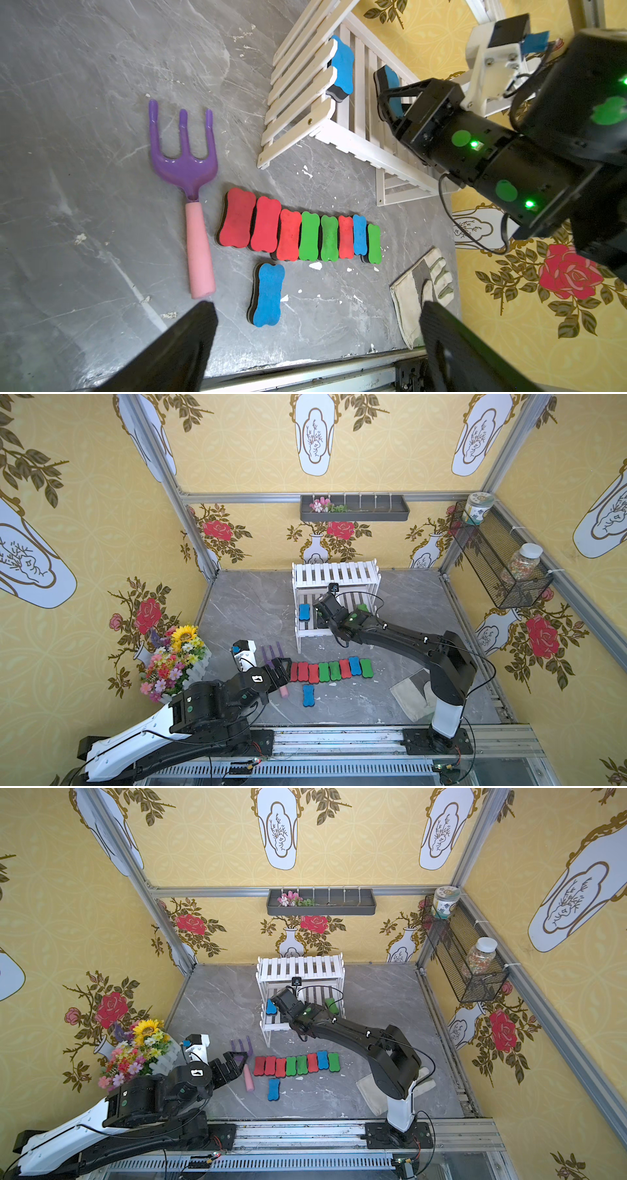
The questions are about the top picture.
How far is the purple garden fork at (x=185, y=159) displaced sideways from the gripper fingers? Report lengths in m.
0.161 to the left
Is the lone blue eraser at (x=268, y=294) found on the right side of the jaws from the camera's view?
No.
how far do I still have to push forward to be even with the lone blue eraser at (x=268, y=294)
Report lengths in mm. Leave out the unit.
138
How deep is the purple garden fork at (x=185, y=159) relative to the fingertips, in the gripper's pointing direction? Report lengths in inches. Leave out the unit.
7.8
